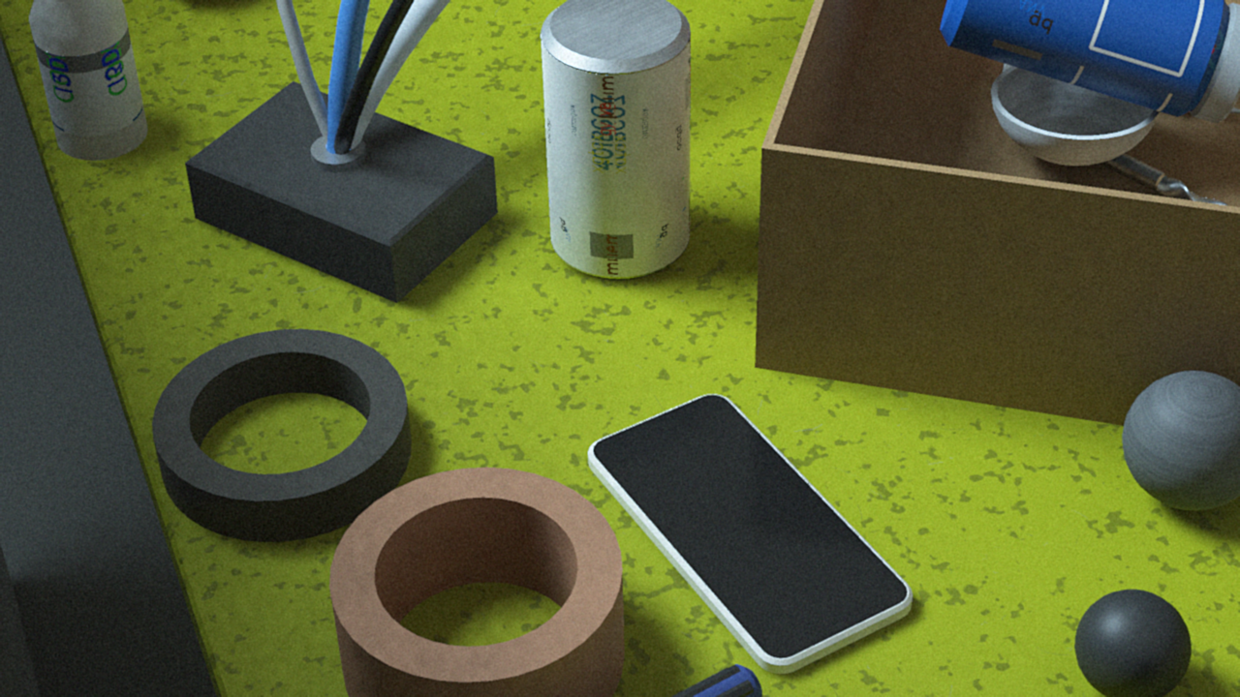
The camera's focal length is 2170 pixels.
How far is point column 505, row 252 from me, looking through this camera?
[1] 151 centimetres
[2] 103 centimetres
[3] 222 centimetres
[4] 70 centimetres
[2] 103 centimetres
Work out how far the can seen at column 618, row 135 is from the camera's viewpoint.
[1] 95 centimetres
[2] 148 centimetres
[1] 95 centimetres
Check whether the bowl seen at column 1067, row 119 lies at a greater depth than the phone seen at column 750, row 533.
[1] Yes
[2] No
[1] Yes
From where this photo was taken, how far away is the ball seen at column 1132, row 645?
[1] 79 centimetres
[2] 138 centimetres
[1] 79 centimetres
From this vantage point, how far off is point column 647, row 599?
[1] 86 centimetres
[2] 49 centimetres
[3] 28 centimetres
[1] 86 centimetres
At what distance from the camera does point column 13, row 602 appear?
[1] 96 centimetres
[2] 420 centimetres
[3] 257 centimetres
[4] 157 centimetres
[4] 157 centimetres
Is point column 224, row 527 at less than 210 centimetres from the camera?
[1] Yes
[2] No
[1] Yes
